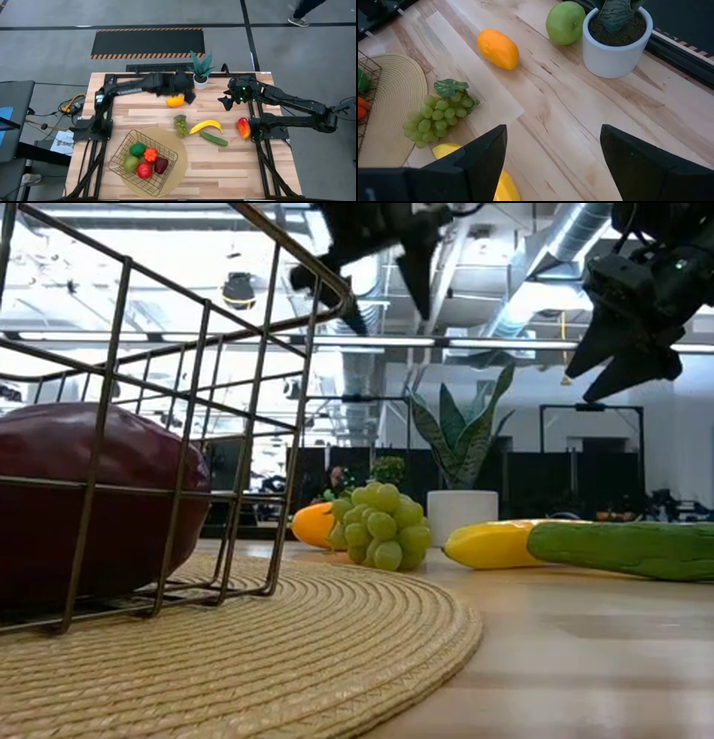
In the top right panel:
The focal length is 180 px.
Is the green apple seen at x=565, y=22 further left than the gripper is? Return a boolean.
false

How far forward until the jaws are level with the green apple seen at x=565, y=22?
0.236 m

